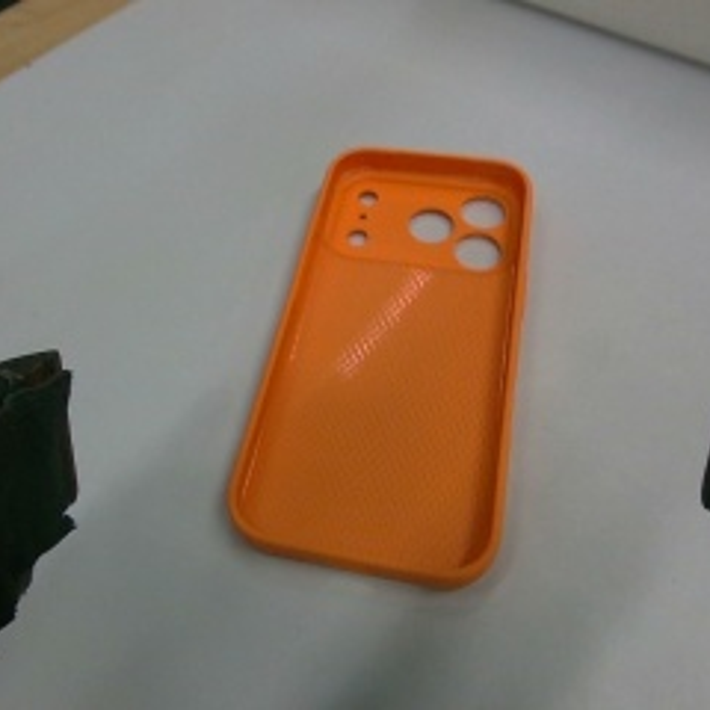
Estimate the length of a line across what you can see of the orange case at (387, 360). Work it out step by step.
True span ≈ 7.5 cm
Endpoints: (277, 342), (514, 381)
Apparent span = √((514 - 277)² + (381 - 342)²) = 240 px
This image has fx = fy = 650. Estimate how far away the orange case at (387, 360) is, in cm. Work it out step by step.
Distance from the camera = focal length × true span / apparent span = 650 × 7.5 / 240 = 20.3 cm
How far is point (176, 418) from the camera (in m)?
0.203
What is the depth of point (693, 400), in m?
0.193
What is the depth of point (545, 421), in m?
0.193
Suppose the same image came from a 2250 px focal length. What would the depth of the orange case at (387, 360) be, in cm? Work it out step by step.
Distance from the camera = focal length × true span / apparent span = 2250 × 7.5 / 240 = 70.3 cm
